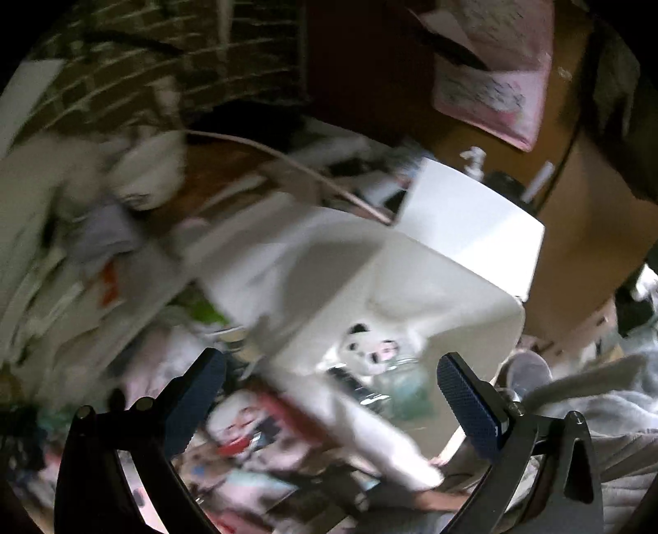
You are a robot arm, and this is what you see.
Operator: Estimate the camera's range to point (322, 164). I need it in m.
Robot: Around 0.417 meters.
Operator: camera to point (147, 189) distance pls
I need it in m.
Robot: Around 0.213 meters.
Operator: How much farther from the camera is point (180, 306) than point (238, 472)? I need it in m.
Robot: Around 0.104 meters.
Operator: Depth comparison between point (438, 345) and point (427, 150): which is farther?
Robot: Point (427, 150).
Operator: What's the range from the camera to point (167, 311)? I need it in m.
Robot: Around 0.305 meters.
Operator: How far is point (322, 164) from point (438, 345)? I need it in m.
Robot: Around 0.349 meters.
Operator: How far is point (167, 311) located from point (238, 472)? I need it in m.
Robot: Around 0.234 meters.
